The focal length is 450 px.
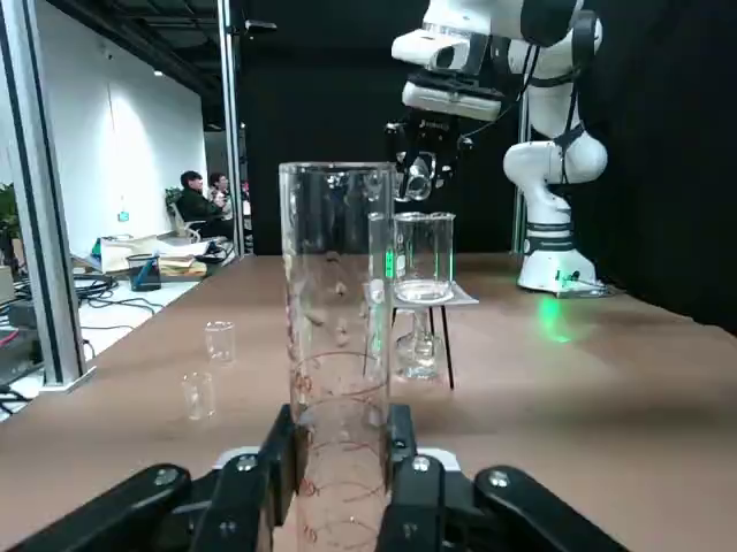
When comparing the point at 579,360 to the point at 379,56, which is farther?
the point at 379,56

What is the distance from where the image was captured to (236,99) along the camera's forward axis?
1705 mm

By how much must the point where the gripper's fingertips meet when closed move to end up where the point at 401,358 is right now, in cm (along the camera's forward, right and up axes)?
(55.1, 5.7, -6.9)

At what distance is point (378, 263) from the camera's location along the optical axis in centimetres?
11.4

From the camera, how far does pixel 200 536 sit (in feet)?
0.251

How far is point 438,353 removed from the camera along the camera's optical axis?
70.8cm

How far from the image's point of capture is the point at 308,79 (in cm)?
171.3

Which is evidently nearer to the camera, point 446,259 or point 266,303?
point 446,259

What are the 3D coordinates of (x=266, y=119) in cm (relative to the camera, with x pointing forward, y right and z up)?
(174.4, -40.7, 64.1)

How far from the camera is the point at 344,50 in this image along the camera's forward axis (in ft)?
5.544

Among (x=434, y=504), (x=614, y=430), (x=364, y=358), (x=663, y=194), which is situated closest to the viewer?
(x=434, y=504)

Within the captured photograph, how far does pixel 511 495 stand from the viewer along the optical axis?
96 mm

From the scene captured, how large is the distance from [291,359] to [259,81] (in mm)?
1823

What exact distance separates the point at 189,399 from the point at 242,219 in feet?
4.401

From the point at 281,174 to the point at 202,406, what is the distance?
0.542 m

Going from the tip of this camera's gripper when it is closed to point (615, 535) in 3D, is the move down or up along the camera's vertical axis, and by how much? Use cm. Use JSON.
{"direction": "down", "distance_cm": 16.5}

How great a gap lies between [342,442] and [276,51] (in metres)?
1.853

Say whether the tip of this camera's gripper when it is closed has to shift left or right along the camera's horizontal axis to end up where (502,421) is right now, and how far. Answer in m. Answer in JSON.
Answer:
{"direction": "right", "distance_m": 0.174}

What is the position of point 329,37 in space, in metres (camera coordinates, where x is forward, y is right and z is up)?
(1.679, -0.154, 0.928)

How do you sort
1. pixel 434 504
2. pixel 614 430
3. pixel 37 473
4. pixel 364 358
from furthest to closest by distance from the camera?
pixel 614 430, pixel 37 473, pixel 364 358, pixel 434 504

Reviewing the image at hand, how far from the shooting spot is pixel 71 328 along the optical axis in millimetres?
657

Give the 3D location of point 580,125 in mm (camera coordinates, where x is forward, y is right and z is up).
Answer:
(1120, 531, 396)

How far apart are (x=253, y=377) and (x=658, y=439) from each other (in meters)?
0.546

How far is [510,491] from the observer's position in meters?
0.097

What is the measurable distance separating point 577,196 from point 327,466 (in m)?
1.407

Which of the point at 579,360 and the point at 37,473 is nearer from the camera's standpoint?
the point at 37,473

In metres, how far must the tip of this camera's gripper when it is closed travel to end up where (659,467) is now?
0.461
